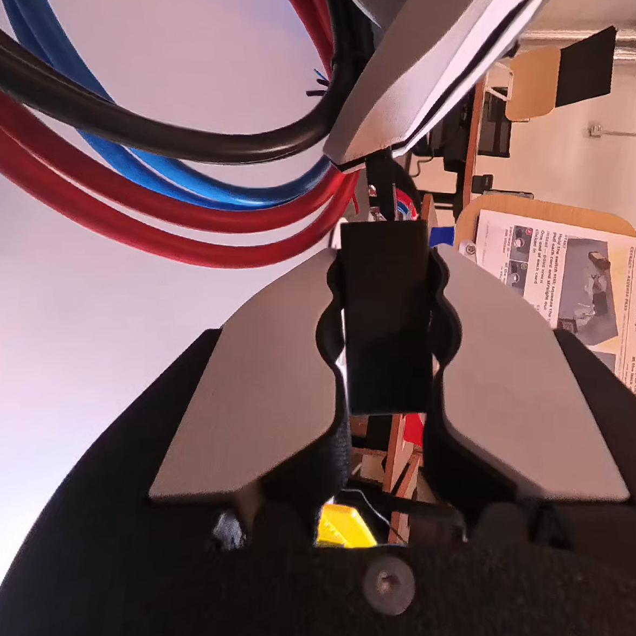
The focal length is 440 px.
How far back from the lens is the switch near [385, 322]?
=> 5 inches
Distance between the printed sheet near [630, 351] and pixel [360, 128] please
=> 21 inches
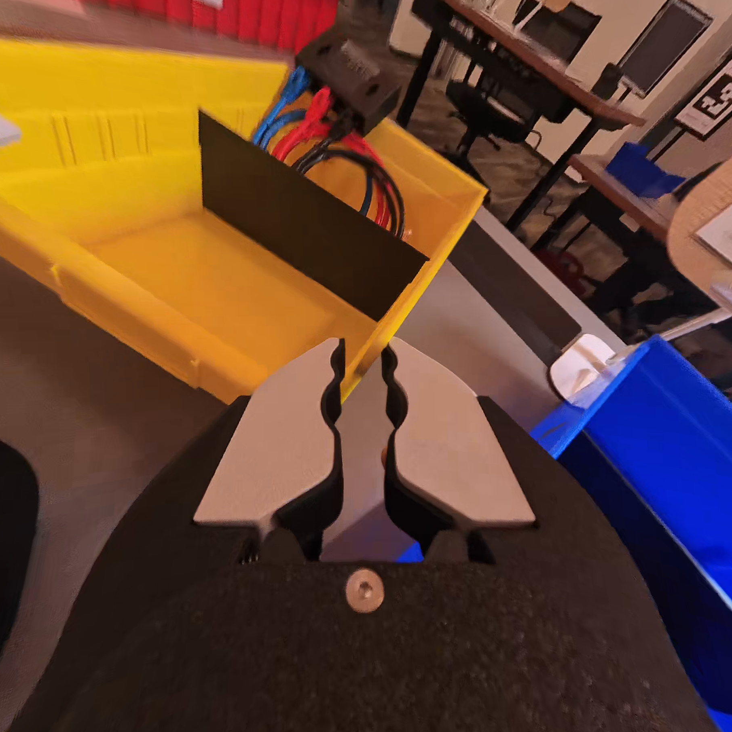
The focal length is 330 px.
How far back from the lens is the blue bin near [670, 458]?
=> 12 inches
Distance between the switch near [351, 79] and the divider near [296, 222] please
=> 6 inches
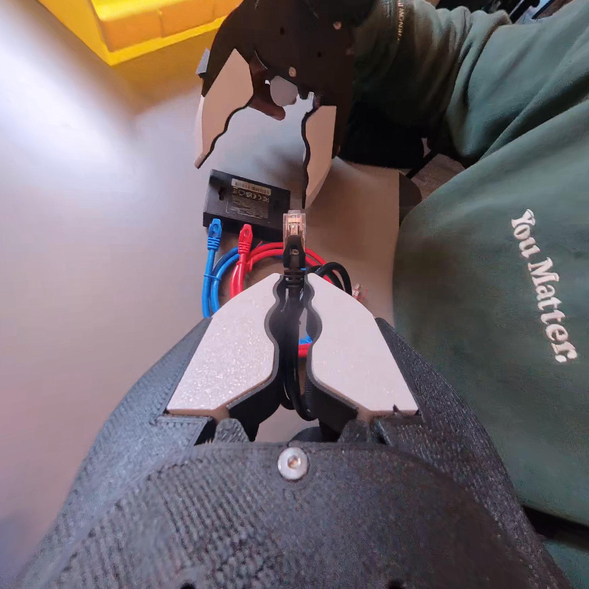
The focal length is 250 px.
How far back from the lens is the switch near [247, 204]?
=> 10 inches
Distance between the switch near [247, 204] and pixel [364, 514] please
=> 10 inches
